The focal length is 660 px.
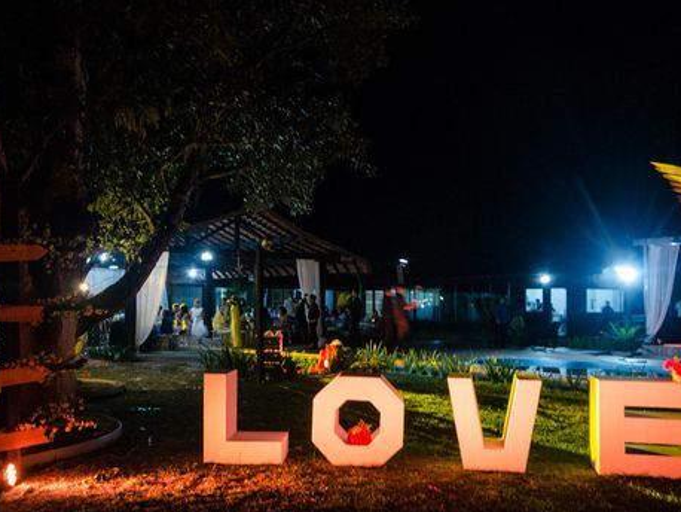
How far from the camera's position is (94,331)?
819 inches

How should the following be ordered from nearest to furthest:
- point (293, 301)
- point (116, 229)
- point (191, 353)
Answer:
point (116, 229), point (191, 353), point (293, 301)

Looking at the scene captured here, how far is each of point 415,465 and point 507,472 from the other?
932mm

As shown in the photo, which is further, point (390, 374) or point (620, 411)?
point (390, 374)

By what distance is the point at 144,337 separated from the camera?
19632 mm

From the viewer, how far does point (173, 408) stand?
34.6 ft

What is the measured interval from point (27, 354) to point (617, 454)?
233 inches

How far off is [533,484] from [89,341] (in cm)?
1762

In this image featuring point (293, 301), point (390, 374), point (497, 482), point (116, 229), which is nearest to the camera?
point (497, 482)

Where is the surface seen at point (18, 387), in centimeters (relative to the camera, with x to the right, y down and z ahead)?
(-313, 128, 640)

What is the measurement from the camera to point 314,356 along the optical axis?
1599cm

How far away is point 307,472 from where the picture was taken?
651cm

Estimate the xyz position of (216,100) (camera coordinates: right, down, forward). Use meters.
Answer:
(-1.81, -2.26, 9.72)

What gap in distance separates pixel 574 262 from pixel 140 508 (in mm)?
25040

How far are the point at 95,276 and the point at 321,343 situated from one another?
7.20 m

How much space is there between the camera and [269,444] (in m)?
6.82

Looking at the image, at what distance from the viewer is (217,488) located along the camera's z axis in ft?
19.5

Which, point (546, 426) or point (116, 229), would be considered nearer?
point (546, 426)

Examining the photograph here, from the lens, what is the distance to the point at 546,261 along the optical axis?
91.3 ft

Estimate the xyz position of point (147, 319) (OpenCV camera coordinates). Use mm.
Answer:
(-5697, 1872, 19538)

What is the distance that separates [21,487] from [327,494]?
2847 mm

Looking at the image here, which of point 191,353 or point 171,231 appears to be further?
point 191,353

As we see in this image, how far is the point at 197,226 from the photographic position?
19208 mm
